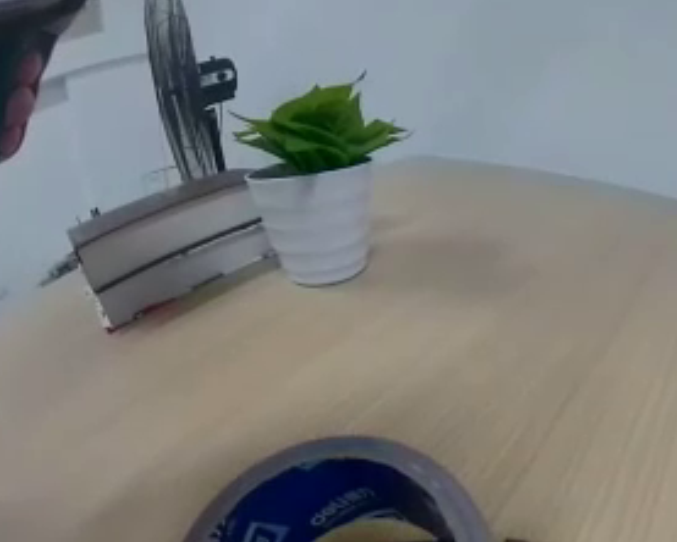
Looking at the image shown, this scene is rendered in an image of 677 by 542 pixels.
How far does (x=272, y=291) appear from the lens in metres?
0.36

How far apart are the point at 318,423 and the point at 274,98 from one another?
1.62 m

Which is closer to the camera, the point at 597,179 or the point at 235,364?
the point at 235,364

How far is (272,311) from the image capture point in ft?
1.08

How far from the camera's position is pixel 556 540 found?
4.16 inches

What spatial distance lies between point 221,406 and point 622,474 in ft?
0.77

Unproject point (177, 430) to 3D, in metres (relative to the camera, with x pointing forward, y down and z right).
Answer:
(0.220, 0.091, -0.103)

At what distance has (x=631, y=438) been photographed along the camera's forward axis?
0.14 metres

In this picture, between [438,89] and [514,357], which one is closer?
[514,357]

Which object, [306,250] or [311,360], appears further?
[306,250]

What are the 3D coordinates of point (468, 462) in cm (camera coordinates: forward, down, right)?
(15.5, 9.3, 5.9)

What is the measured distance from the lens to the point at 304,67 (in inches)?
57.13

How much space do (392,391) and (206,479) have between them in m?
0.11

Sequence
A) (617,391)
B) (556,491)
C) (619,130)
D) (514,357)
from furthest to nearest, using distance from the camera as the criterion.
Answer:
1. (619,130)
2. (514,357)
3. (617,391)
4. (556,491)

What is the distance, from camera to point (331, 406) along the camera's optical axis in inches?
8.33

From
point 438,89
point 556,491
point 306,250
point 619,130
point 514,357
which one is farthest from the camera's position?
point 438,89

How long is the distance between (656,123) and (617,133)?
89 mm

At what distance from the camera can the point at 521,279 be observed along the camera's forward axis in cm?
31.3

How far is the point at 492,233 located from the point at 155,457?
39.6 centimetres

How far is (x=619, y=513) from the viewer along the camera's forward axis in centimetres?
10.5

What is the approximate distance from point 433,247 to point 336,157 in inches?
5.92

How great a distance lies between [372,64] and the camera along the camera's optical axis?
46.43 inches

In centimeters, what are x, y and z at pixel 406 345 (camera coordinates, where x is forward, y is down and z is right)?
(25.2, 5.1, 4.6)
